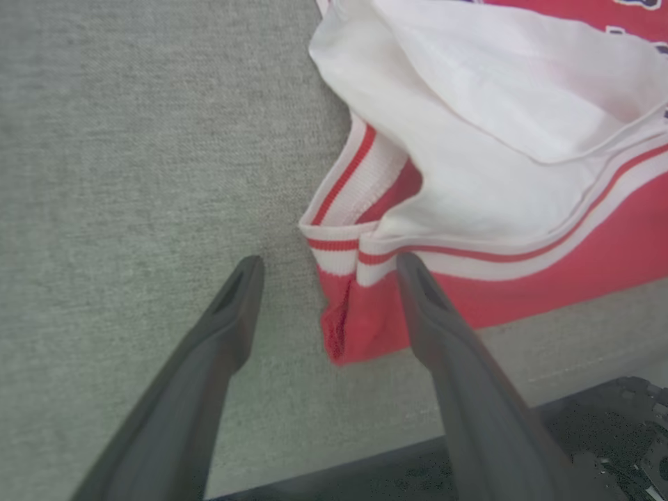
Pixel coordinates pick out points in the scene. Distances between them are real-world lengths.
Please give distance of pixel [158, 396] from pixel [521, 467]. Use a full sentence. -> The segment joining pixel [158, 396] and pixel [521, 467] has a length of 2.5 inches.
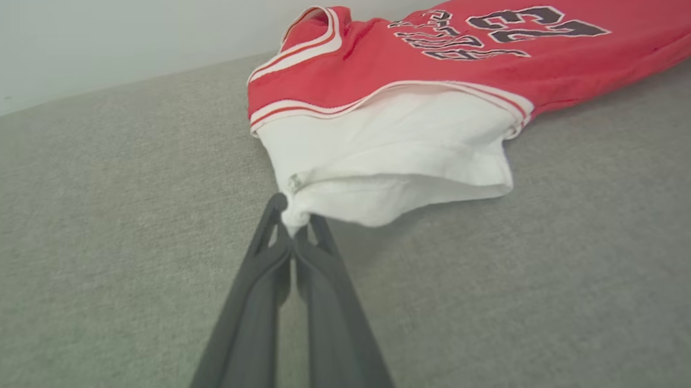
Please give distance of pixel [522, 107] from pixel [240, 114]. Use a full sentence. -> The segment joining pixel [522, 107] and pixel [240, 114] has a length of 7.5 inches.
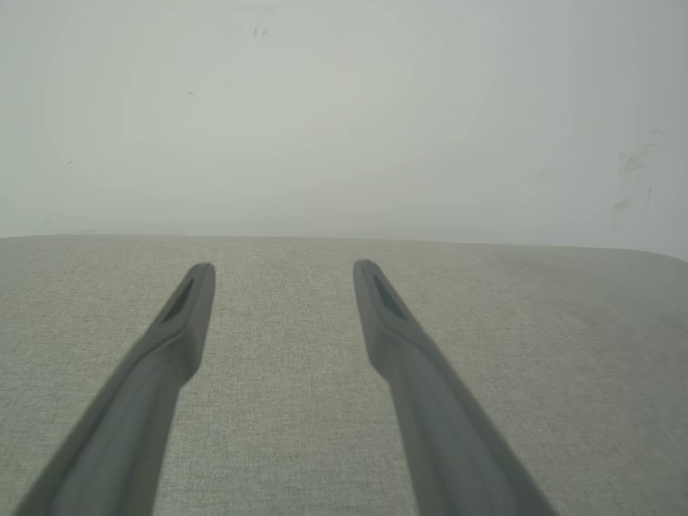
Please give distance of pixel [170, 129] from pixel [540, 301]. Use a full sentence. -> The segment joining pixel [170, 129] and pixel [540, 301] has a length of 22.9 inches.
